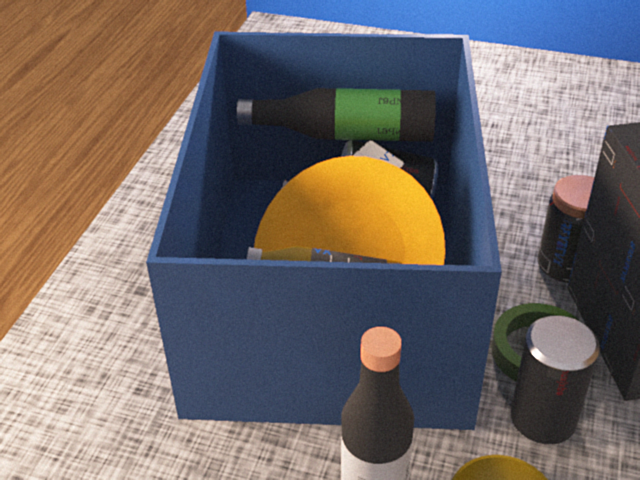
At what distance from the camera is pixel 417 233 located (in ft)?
2.885

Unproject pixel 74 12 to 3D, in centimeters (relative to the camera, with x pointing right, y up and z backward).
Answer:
(-90.1, 83.5, -321.4)

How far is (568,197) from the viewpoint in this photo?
96.5 centimetres

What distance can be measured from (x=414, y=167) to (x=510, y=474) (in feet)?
1.219

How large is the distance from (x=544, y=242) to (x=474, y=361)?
0.264 meters

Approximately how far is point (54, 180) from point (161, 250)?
5.940 ft

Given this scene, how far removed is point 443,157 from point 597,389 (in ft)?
1.213

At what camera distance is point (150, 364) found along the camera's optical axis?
3.104ft

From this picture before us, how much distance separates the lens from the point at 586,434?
87.0 centimetres

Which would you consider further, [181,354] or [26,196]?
[26,196]

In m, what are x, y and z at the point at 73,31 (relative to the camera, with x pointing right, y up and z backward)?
(-0.875, 0.740, -3.107)

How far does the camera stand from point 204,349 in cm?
81.6

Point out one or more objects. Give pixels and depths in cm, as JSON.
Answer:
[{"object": "can", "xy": [553, 379], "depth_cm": 79.3}]

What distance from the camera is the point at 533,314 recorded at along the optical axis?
3.167ft

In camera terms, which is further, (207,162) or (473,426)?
(207,162)

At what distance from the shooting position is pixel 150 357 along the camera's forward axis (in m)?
0.954

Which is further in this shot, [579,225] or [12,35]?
[12,35]

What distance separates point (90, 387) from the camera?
3.032 ft
